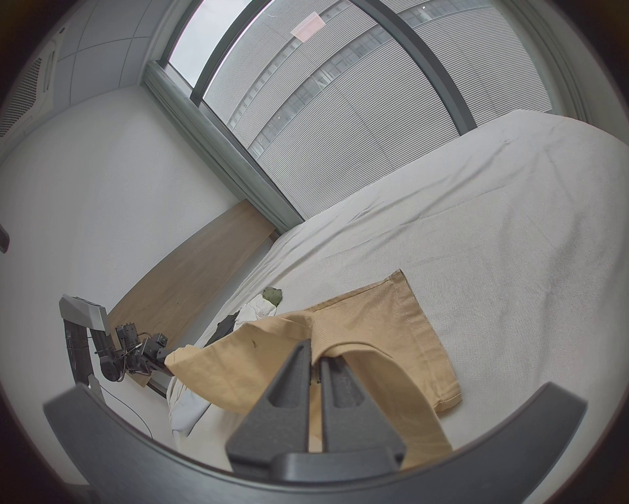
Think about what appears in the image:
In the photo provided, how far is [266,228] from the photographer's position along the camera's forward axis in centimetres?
145.2

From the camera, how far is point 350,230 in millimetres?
604

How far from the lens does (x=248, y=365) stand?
0.137 m

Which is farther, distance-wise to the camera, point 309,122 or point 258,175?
point 258,175

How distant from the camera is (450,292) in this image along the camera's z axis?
20.0cm

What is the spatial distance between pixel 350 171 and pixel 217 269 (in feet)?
3.686

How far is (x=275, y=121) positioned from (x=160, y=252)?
120.9cm

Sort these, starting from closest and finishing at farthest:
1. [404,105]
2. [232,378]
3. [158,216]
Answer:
[232,378], [404,105], [158,216]

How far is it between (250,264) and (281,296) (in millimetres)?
791

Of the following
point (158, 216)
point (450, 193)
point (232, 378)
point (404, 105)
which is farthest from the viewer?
point (158, 216)

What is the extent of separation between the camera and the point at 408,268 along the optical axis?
0.295 metres

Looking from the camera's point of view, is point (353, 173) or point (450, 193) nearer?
point (450, 193)

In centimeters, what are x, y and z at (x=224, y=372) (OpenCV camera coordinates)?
(-9.0, 12.1, 13.8)

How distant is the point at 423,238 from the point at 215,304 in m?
1.128

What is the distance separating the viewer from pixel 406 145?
34.00 inches

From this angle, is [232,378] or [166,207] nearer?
[232,378]

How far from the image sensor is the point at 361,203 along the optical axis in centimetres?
76.9

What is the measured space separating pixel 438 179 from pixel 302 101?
98.5 cm

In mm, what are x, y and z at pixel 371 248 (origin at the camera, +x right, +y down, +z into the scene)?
(149, -11, 431)

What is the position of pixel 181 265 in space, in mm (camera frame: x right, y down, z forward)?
(-825, 81, 904)

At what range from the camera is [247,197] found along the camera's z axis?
1367mm

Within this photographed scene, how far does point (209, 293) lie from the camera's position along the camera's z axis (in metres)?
0.958

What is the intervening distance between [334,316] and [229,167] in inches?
56.13
